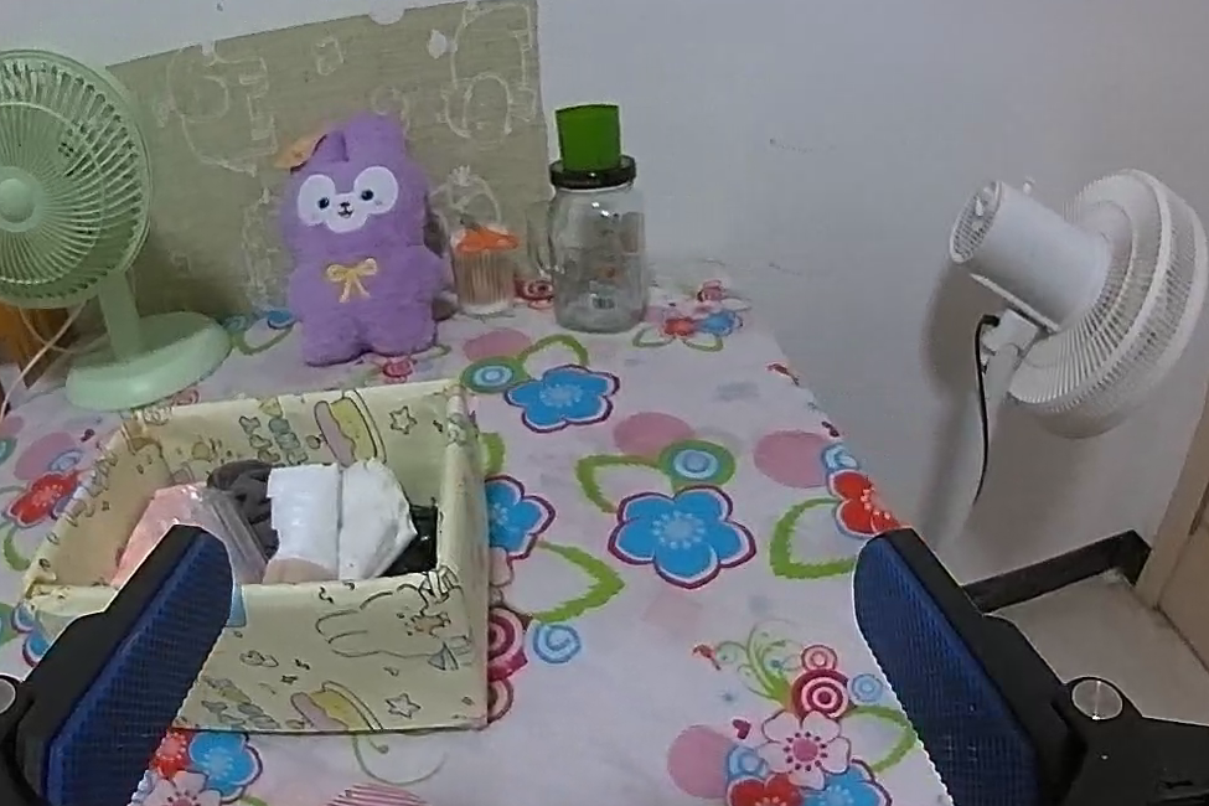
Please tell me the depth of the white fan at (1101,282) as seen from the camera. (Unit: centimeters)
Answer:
Approximately 59.9 centimeters.
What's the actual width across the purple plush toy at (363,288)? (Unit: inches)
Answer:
About 4.8 inches.
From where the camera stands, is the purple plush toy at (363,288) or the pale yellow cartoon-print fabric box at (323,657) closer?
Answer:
Pretty sure it's the pale yellow cartoon-print fabric box.
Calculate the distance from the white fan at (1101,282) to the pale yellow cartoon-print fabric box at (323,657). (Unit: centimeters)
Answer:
73.2 centimeters or so.
